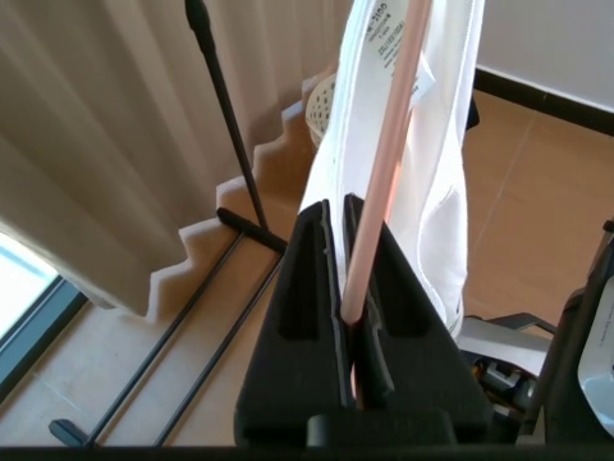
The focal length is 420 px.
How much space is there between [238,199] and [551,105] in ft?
3.842

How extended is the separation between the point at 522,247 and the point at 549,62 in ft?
2.122

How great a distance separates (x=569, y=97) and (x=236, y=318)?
4.455ft

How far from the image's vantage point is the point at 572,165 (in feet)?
4.693

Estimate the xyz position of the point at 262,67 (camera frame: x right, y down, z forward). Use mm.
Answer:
(-132, -487, 1251)

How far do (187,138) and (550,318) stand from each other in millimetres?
1129

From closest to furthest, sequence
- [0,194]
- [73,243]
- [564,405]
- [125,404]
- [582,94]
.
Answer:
1. [564,405]
2. [0,194]
3. [73,243]
4. [125,404]
5. [582,94]

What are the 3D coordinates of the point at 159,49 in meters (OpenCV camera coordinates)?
(-0.320, -0.392, 0.904)

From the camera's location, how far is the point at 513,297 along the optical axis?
123.3cm

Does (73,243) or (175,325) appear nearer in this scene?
(73,243)

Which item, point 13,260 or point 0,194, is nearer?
point 0,194

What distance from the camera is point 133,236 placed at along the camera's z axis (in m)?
1.143

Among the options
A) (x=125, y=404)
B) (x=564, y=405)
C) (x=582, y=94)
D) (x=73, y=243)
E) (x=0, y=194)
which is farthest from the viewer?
(x=582, y=94)

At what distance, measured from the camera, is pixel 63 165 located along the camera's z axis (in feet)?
2.835

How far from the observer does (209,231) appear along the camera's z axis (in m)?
1.420

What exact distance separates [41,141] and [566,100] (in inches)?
62.45

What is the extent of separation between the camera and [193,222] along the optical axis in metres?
1.387

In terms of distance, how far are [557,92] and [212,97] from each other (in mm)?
1191

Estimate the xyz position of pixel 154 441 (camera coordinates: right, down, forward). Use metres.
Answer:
(-0.407, 0.560, 1.108)

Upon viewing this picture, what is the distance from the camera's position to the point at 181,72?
100.3 cm

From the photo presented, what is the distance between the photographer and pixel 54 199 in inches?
34.77

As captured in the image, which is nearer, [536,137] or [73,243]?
[73,243]

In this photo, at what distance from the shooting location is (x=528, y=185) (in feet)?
4.619
